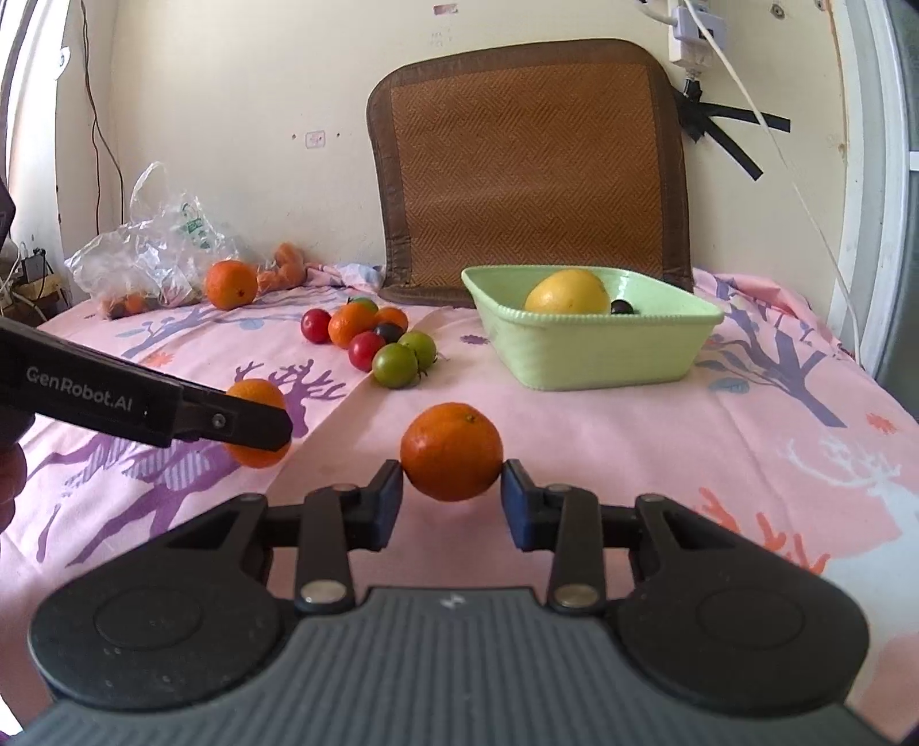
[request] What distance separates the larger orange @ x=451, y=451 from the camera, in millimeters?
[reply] 132 millimeters
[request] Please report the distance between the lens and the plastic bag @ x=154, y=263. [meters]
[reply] 0.502 meters
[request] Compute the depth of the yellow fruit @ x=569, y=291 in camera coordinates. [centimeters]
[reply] 28.3 centimeters
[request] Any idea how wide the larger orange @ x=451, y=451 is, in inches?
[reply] 1.3 inches
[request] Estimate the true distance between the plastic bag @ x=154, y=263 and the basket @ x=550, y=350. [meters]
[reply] 0.566 meters
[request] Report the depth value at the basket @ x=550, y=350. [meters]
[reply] 0.243 meters
